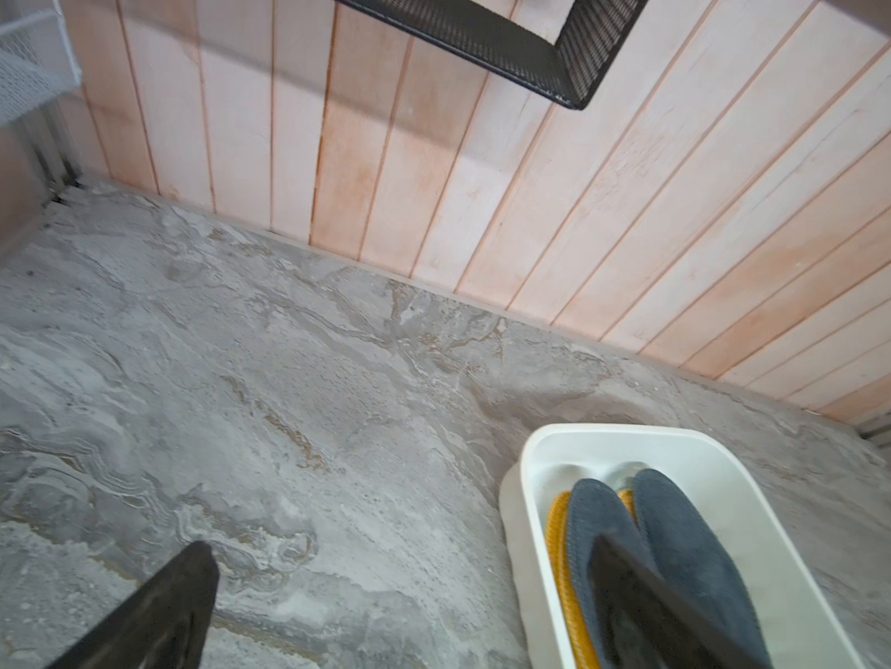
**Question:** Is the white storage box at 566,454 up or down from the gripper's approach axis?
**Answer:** Down.

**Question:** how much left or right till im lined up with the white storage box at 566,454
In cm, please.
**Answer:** Right 14.9 centimeters.

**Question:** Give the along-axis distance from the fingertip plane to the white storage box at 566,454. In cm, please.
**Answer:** ~20.0 centimeters.

